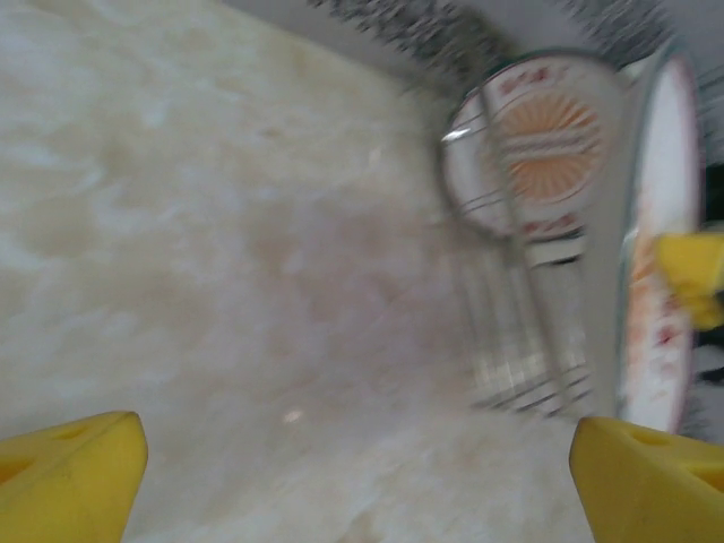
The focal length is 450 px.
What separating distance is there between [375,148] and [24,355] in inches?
13.48

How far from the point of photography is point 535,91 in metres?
0.47

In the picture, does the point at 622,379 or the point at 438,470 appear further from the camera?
the point at 438,470

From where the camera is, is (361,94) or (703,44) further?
(703,44)

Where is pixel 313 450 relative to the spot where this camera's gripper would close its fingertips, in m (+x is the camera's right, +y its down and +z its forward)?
(-0.029, 0.087, 0.214)

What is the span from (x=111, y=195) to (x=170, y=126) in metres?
0.07

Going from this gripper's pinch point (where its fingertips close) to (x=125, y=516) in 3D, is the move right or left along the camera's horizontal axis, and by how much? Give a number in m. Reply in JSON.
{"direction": "left", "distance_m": 0.047}

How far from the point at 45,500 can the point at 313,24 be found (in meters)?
0.43

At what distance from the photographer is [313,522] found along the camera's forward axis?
0.29 meters

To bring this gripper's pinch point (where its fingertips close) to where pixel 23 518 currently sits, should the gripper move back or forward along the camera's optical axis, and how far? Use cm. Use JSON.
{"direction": "back", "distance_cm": 3.1}

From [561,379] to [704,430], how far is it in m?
0.29

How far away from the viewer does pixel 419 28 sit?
17.34 inches

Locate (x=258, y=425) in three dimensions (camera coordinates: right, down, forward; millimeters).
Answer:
(-61, 96, 284)

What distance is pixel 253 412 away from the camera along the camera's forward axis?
285 mm

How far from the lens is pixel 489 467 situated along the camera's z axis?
0.44 m

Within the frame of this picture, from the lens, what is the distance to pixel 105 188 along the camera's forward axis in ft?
0.84

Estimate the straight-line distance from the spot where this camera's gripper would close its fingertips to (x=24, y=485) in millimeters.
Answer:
57

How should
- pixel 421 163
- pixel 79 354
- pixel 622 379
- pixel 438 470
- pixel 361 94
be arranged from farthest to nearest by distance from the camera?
1. pixel 421 163
2. pixel 361 94
3. pixel 438 470
4. pixel 79 354
5. pixel 622 379

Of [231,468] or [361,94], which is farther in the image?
[361,94]

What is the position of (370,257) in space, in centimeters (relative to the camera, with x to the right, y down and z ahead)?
(1.4, -1.6, 40.2)

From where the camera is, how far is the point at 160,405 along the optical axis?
0.25 meters

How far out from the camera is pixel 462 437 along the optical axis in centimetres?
42.6

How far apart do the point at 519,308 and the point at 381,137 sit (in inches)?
11.37

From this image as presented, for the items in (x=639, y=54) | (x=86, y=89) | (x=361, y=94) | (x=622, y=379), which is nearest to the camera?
(x=622, y=379)

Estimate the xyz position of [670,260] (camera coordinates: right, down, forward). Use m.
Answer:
(0.176, -0.008, 0.246)

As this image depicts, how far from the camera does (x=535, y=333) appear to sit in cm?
59.2
